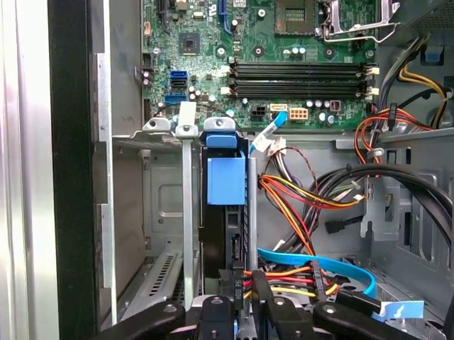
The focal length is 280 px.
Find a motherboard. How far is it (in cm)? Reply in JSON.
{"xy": [251, 59], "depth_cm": 29.3}
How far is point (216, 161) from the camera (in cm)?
15.5
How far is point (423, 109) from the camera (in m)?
0.311
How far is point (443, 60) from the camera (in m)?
0.309
